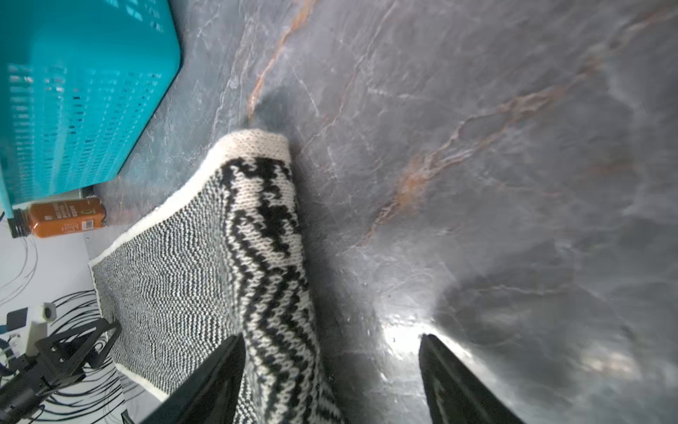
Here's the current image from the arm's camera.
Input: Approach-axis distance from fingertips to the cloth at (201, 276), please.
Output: 0.101 metres
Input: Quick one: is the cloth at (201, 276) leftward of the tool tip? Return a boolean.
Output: true
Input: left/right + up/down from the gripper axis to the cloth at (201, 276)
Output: 0.118 metres to the left; 0.054 metres down
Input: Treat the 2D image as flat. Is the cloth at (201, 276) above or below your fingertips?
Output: above
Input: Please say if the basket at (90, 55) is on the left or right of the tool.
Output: left
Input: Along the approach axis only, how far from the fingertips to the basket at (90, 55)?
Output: 0.107 metres
